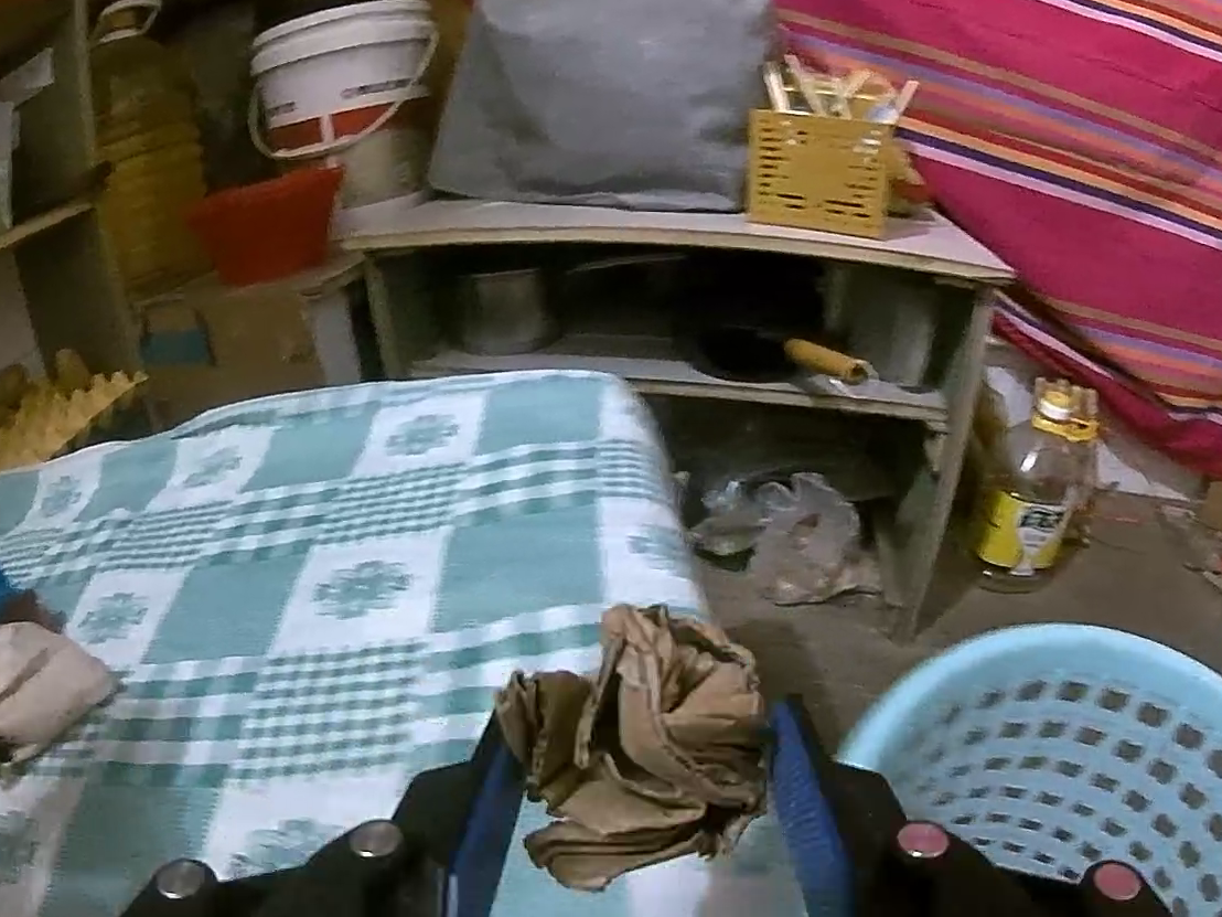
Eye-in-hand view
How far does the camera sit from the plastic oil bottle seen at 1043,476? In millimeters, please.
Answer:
921
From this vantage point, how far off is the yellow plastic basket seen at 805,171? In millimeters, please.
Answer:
636
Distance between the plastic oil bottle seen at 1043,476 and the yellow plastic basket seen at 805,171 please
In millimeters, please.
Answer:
607
